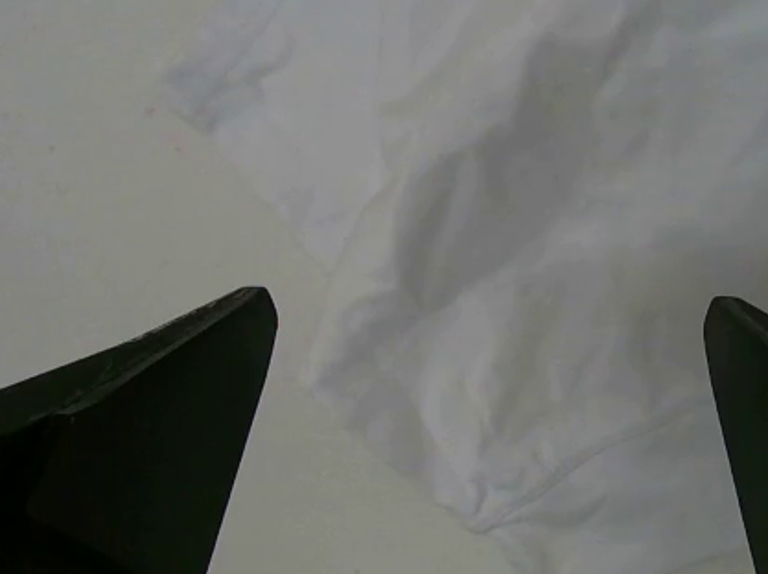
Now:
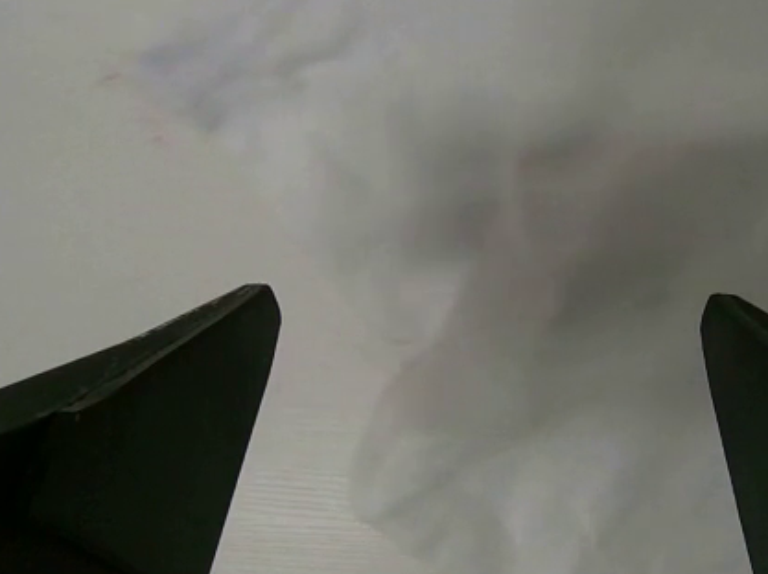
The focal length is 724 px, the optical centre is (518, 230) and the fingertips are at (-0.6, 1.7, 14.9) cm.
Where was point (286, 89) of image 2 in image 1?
[254, 92]
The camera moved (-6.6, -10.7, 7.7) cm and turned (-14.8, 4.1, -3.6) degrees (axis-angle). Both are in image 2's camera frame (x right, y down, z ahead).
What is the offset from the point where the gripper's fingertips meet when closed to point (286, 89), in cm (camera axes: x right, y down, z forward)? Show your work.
In image 1: (254, 92)
Lens distortion: small
With the camera's turn undone = (254, 92) rotated by (14.8, -4.1, 3.6) degrees = (182, -146)
Parallax in y = -146 - 89 = -235 px
Pixels from centre = -146 - 230 = -376 px
Depth = (focal length * move down - pixels from centre * move ahead) / parallax = (724 * (-10.7) - (-376) * 7.7) / (-235) = (-7746.8 - (-2895.2)) / (-235) = -4851.6 / (-235) = 20.6 cm
Right of the camera = (x - centre x) * depth / focal length = (286 - 518) * 20.6 / 724 = -6.6 cm
Down from the camera = (y - centre y) * depth / focal length = (89 - 230) * 20.6 / 724 = -4.0 cm
Offset = (right, down, depth) - fingertips = (-6.6, -4.0, 20.6) - (-0.6, 1.7, 14.9) = (-6.0, -5.7, 5.7) cm
Between the fingers? no
